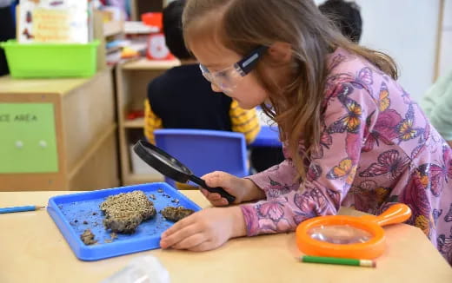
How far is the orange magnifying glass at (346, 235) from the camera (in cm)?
70.7
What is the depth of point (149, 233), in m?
0.771
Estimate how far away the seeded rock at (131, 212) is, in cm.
78.4
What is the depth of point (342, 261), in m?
0.652
